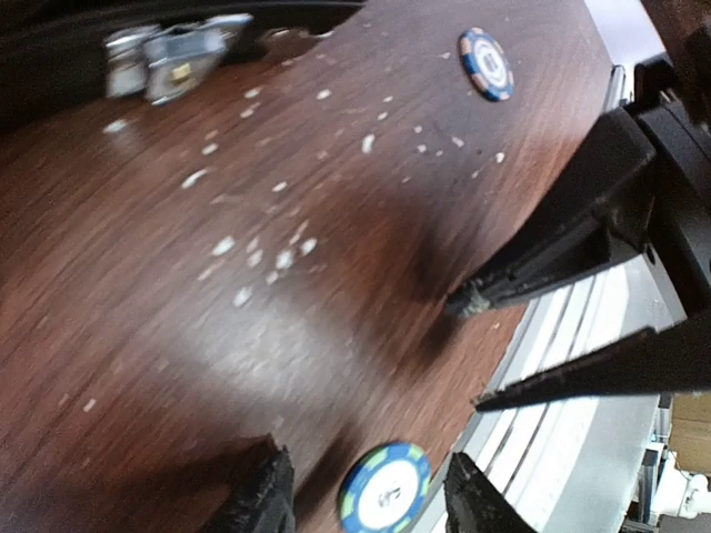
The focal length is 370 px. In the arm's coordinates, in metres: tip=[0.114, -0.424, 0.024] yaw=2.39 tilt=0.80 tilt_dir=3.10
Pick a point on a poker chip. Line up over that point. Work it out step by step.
Poker chip: pixel (383, 491)
Going straight down, the gripper lands at: (336, 451)
Offset right in the picture ≈ 0.018 m
Offset up in the picture ≈ -0.019 m
Picture right, in the arm's axes = (cos(yaw), sin(yaw)) = (cos(2.39), sin(2.39)) = (-0.731, 0.683)
Picture up, in the arm's axes = (-sin(yaw), cos(yaw)) = (-0.683, -0.731)
Move = offset right · picture right + offset up · picture up = 0.018 · (-0.731, 0.683) + (-0.019) · (-0.683, -0.731) = (0.000, 0.026) m
Target = tip + move = (0.114, -0.424) + (0.000, 0.026) = (0.114, -0.398) m
Distance to move = √(0.000² + 0.026²) = 0.026 m
Lined up before the move (within 0.02 m)? 0.026 ≥ 0.02, so no
